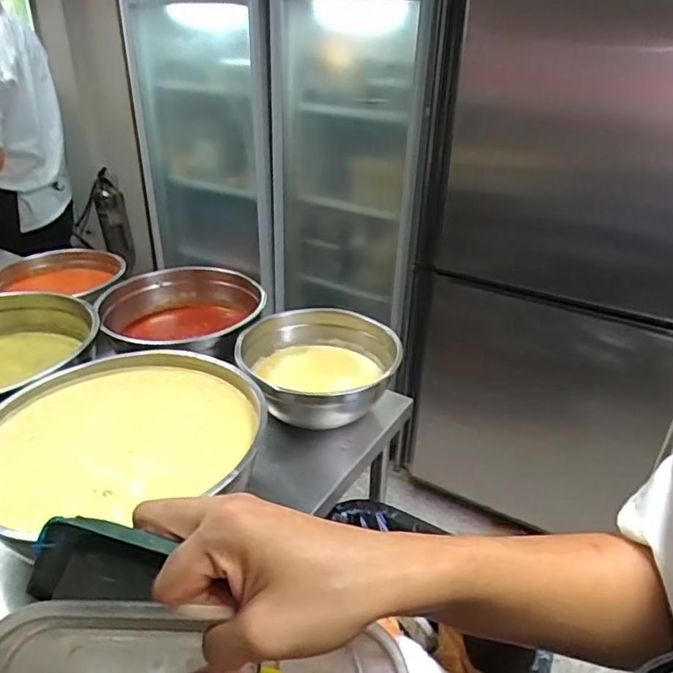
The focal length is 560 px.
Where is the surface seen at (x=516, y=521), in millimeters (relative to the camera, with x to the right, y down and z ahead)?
(577, 594, 1799)

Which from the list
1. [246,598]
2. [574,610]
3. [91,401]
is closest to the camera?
[246,598]

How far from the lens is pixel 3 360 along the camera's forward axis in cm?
108.4

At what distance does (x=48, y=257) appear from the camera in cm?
138.5

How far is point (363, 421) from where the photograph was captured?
104.4 centimetres

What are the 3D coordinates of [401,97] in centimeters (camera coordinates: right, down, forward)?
(19.3, -71.1, 167.2)

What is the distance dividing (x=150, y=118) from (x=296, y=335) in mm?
1462

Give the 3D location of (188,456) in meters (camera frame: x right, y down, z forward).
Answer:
(-0.204, 0.165, 0.773)

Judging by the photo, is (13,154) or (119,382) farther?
(13,154)

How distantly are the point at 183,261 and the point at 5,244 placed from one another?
2.402 feet

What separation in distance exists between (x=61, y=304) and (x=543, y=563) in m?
1.060

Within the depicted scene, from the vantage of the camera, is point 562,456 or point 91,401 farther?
point 562,456

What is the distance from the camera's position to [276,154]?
195.7cm

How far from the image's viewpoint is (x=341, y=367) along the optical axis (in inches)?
44.26

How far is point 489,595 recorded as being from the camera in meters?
0.320

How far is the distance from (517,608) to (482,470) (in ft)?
5.021

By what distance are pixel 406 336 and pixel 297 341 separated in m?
0.629

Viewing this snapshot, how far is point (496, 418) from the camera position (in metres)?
1.707

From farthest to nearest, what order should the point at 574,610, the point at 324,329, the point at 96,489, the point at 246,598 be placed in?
1. the point at 324,329
2. the point at 96,489
3. the point at 574,610
4. the point at 246,598

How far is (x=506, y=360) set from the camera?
155.4 centimetres

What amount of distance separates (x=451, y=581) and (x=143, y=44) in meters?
2.137

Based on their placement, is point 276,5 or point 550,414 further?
point 276,5

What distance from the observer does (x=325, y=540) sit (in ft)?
0.970
